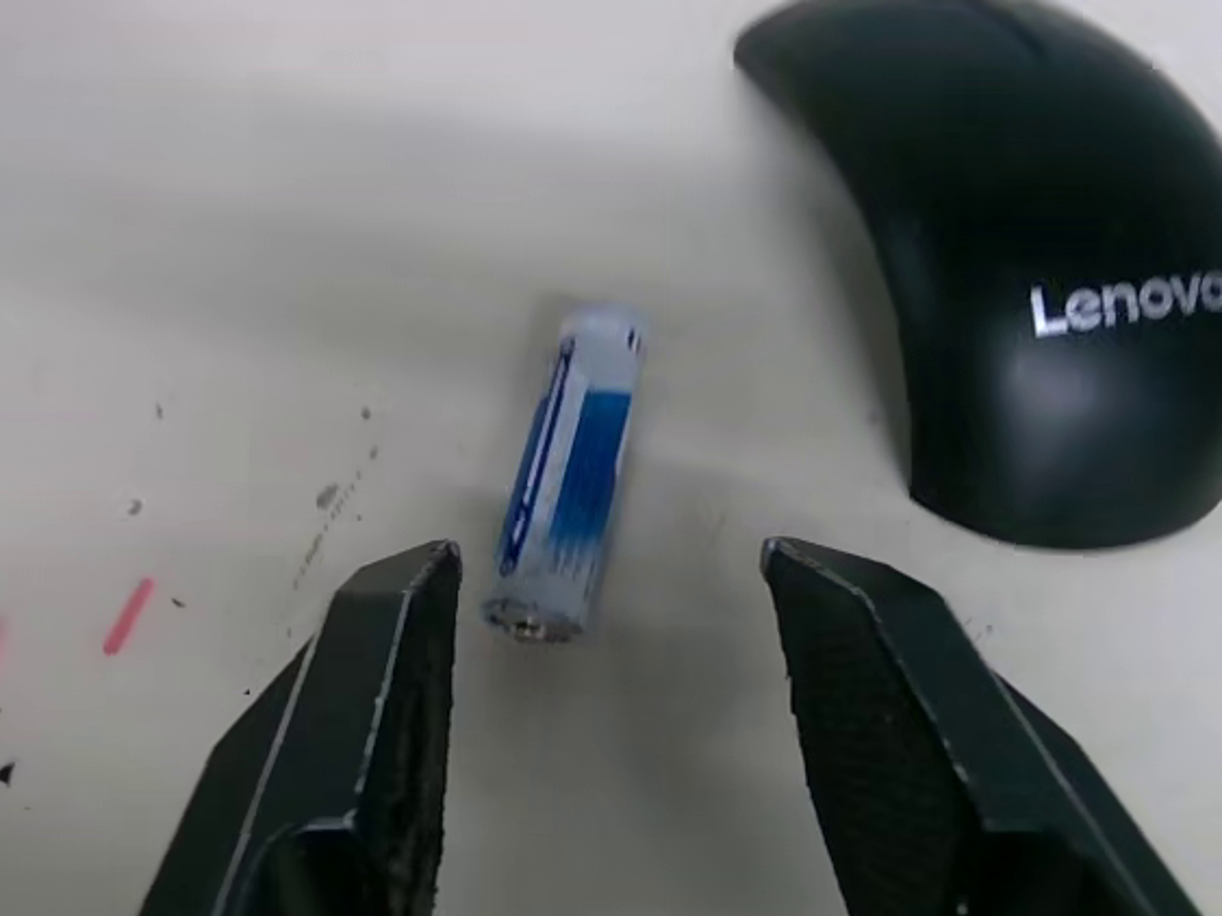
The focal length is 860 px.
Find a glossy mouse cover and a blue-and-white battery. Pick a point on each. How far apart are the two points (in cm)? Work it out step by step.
Glossy mouse cover: at (1045, 389), depth ~ 11.3 cm
Blue-and-white battery: at (550, 563), depth ~ 11.2 cm
Offset in the image plane ~ 7.0 cm
Depth offset = 11.3 - 11.2 = 0.1 cm
Distance = sqrt(offset in the image plane**2 + depth offset**2) = sqrt(7.0**2 + 0.1**2) = 7.0 cm
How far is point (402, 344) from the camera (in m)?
0.139
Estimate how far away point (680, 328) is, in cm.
13.8
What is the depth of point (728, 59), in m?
0.163
